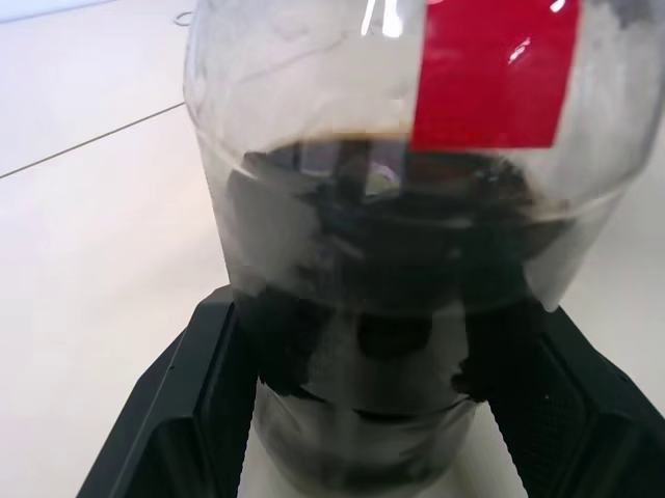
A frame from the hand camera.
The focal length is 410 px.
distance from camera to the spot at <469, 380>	7.1 cm
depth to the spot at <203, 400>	6.0 cm
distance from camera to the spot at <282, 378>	7.3 cm
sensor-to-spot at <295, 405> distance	7.5 cm
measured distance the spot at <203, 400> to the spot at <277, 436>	3.5 cm
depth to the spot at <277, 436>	8.9 cm
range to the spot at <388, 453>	8.0 cm
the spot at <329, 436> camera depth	7.7 cm
